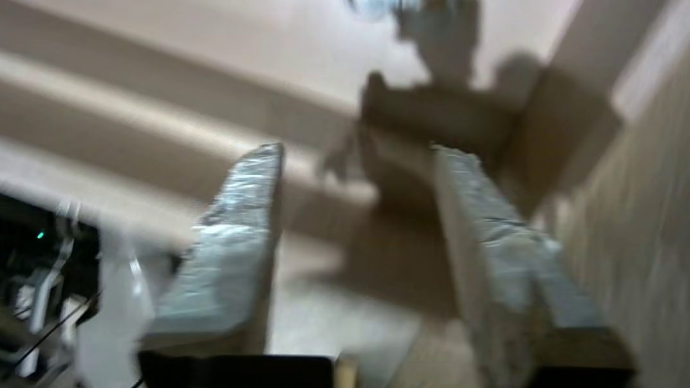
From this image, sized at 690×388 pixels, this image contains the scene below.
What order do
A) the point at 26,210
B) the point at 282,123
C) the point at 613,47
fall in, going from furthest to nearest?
1. the point at 26,210
2. the point at 282,123
3. the point at 613,47

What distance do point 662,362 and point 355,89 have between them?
303 mm

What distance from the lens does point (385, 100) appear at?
1.209 ft

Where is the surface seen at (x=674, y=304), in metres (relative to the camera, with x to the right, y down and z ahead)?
(0.229, 0.077, 0.297)

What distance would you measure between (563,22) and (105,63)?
1.203 ft

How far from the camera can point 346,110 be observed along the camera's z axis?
0.373 meters

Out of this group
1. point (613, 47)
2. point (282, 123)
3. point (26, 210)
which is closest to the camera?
point (613, 47)

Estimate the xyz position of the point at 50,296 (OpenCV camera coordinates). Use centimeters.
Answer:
(-46.0, 16.0, 62.3)

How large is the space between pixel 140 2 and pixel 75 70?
3.57 inches

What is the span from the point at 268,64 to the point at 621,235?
344mm

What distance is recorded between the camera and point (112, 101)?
0.965 feet

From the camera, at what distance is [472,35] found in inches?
13.15

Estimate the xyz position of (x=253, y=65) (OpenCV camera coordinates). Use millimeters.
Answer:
(-83, -116, 366)

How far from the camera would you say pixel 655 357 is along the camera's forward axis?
300mm

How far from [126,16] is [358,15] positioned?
8.23 inches

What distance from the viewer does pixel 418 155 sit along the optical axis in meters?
0.359

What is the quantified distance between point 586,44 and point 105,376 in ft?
2.507

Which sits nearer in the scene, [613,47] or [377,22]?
[613,47]

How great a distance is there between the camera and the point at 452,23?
1.090 feet

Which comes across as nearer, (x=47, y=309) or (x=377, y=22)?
(x=377, y=22)

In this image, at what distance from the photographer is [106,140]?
0.268 metres

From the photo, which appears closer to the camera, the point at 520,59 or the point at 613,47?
the point at 613,47

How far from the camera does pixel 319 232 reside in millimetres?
265
